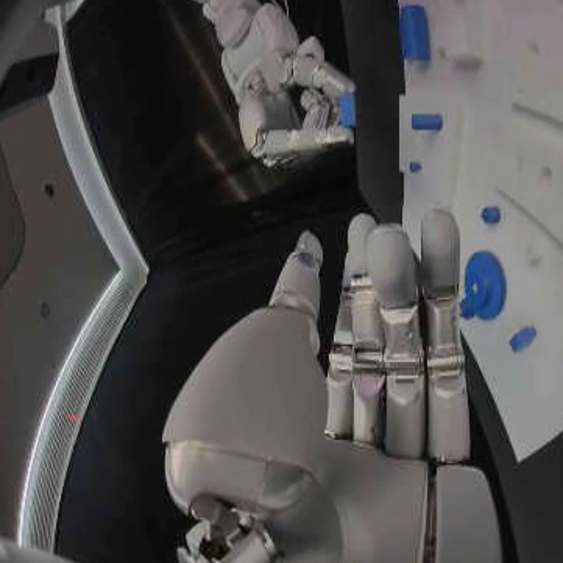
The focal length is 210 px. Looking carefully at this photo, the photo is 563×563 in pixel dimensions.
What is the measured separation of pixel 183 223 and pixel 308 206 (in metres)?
0.902

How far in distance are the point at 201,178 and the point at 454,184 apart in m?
1.374

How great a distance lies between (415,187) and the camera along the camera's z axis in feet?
0.989

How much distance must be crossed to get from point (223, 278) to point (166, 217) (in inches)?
26.14

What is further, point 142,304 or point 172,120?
point 142,304

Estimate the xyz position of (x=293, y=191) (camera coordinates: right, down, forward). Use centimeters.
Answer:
(6.9, -45.7, 129.2)

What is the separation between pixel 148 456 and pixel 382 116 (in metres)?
1.220

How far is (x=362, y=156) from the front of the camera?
23.98 inches

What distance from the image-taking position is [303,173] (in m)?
1.216

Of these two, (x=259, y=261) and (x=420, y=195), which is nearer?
(x=420, y=195)

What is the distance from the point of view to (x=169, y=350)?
3.415 feet

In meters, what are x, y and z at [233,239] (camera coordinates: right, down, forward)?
(-0.351, -0.245, 1.511)

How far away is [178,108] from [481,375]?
149.1 cm

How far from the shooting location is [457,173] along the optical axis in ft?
0.605

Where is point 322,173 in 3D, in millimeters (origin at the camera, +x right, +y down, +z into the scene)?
(230, -527, 1208)

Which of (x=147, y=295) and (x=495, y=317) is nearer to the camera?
(x=495, y=317)

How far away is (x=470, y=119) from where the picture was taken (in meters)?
0.142

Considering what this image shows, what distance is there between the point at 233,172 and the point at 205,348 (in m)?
0.844

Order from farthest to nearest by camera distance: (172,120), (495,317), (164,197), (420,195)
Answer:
1. (164,197)
2. (172,120)
3. (420,195)
4. (495,317)

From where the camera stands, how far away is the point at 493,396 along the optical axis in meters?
0.143

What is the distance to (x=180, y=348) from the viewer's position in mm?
1013

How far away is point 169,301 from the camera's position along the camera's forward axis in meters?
1.341

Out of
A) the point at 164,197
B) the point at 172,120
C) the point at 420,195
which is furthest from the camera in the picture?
the point at 164,197
